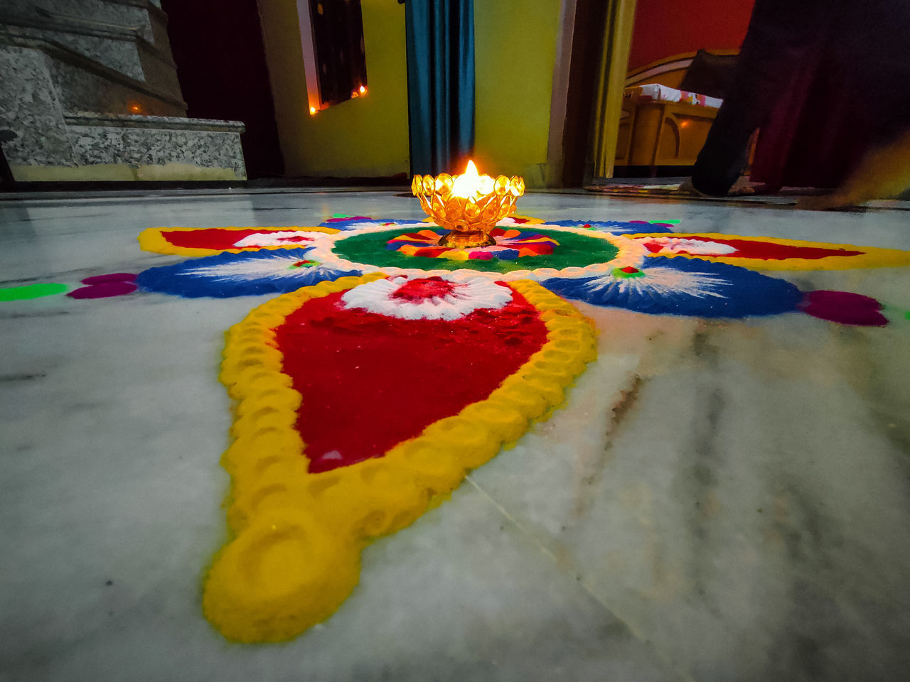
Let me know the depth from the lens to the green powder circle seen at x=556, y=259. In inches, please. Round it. Roughly 17 in.
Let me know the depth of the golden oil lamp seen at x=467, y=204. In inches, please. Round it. Roughly 17 in.
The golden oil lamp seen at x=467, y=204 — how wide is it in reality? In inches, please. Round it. Roughly 3 in.
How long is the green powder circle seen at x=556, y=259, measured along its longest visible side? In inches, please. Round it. Roughly 10 in.
